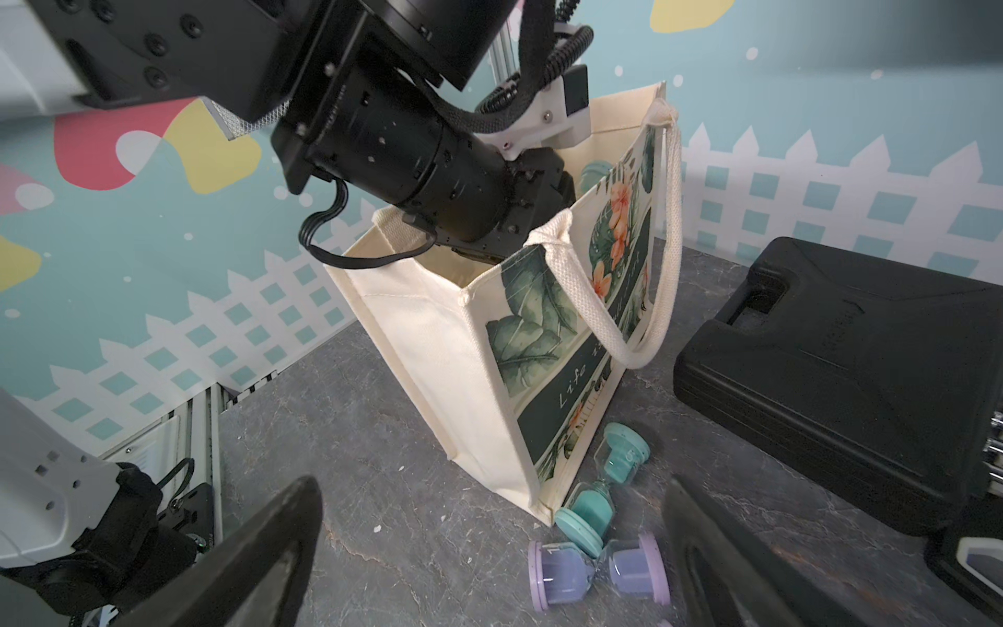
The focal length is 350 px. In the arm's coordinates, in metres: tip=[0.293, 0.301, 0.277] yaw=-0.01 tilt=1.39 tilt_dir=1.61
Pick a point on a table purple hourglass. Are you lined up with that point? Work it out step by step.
Table purple hourglass: pixel (597, 569)
Going straight down, the gripper lands: below the image
Error right in the image ≈ 0.023 m
Error up in the image ≈ 0.062 m
Image right, in the arm's axes = (cos(yaw), sin(yaw)) = (cos(-0.01), sin(-0.01)) = (1.000, -0.010)
Image up, in the arm's axes = (-sin(yaw), cos(yaw)) = (0.010, 1.000)
Move = error right × image right + error up × image up = 0.023 × (1.000, -0.010) + 0.062 × (0.010, 1.000) = (0.024, 0.062) m
New position = tip + move = (0.293, 0.301) + (0.024, 0.062) = (0.317, 0.363) m
Length of the move = √(0.024² + 0.062²) = 0.066 m
Lined up (within 0.02 m)? 0.066 ≥ 0.02, so no
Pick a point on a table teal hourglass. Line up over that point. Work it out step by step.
Table teal hourglass: pixel (602, 489)
Going straight down, the gripper lands: below the image
Error right in the image ≈ 0.041 m
Error up in the image ≈ 0.117 m
Image right, in the arm's axes = (cos(yaw), sin(yaw)) = (cos(-0.01), sin(-0.01)) = (1.000, -0.010)
Image up, in the arm's axes = (-sin(yaw), cos(yaw)) = (0.010, 1.000)
Move = error right × image right + error up × image up = 0.041 × (1.000, -0.010) + 0.117 × (0.010, 1.000) = (0.042, 0.117) m
New position = tip + move = (0.293, 0.301) + (0.042, 0.117) = (0.335, 0.418) m
Length of the move = √(0.042² + 0.117²) = 0.124 m
Lined up already (within 0.02 m)? 0.124 ≥ 0.02, so no
